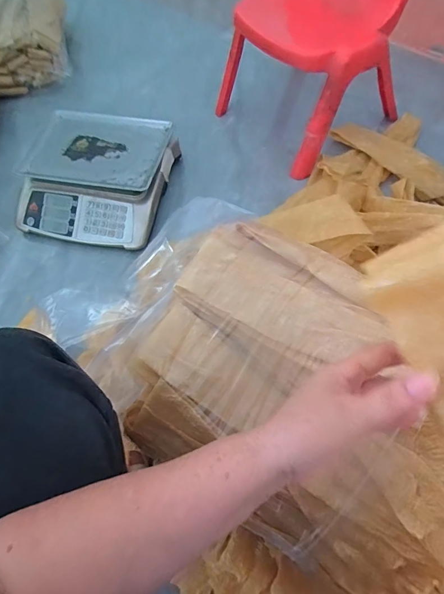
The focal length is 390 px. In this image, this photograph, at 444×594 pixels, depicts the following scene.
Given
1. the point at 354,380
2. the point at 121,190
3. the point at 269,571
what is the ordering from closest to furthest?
the point at 354,380, the point at 269,571, the point at 121,190

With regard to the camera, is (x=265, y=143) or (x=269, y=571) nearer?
(x=269, y=571)

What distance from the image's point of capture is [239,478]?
0.850 feet

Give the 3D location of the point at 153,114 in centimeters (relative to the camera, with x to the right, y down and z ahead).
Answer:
(-20.3, -53.6, 114.3)

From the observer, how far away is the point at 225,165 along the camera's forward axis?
3.425 ft

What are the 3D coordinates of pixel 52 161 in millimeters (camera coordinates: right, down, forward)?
(-417, -334, 956)

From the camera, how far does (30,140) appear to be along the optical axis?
105.5 cm

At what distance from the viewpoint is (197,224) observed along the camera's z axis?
65.5 cm

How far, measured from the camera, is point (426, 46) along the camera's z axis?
1186 mm

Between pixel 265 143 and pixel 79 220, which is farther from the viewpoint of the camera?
pixel 265 143

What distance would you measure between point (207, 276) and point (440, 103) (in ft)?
3.38

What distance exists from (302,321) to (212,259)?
0.433 ft

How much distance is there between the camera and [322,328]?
1.463 ft

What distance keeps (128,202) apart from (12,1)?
0.80 meters

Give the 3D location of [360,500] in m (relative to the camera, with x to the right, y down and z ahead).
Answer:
(0.140, 0.205, 0.389)

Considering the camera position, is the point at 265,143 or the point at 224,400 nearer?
the point at 224,400

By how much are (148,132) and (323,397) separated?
0.87 metres

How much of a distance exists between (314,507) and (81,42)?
1482mm

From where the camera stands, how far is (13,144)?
3.508ft

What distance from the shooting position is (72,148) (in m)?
0.97

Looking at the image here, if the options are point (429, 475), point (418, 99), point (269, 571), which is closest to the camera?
point (429, 475)

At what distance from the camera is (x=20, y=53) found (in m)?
1.16

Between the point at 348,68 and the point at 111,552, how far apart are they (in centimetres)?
94.7
